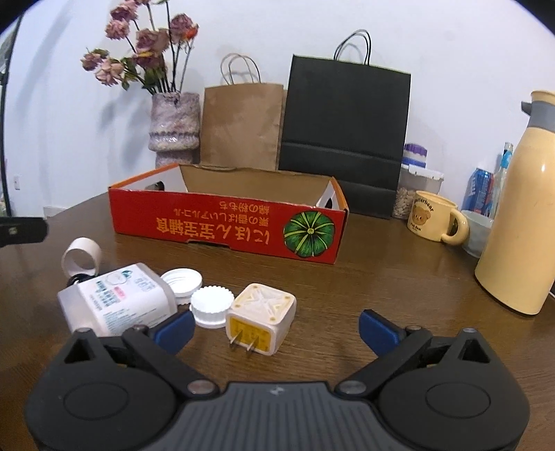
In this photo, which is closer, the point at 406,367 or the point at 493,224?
the point at 406,367

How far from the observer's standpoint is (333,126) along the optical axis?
470mm

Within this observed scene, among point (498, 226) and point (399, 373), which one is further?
point (498, 226)

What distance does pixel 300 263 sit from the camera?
0.312 m

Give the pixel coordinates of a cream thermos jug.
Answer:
(520, 208)

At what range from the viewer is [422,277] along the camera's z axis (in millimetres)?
307

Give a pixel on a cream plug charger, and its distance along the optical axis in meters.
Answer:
(260, 317), 0.173 meters

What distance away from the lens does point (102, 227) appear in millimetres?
355

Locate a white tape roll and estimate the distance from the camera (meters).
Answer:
[82, 258], 0.235 meters

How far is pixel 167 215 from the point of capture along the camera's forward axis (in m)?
0.311

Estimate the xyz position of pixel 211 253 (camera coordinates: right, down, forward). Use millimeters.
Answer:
(-82, 4, 311)

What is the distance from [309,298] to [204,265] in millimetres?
123

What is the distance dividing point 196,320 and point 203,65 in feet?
2.203

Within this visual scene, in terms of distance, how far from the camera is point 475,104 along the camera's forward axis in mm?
448

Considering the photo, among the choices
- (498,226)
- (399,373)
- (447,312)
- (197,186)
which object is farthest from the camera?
(197,186)

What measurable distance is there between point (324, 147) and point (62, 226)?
21.01 inches

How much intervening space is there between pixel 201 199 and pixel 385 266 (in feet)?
0.825

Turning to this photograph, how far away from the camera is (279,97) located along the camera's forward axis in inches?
20.36

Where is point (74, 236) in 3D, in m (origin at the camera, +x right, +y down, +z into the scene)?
(-0.325, -0.022, 0.316)

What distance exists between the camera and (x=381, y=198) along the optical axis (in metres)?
0.506

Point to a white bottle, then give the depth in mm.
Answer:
[118,305], 145 mm

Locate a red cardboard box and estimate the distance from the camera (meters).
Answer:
(225, 226), 0.308 meters

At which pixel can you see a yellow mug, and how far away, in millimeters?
(434,220), 421 millimeters
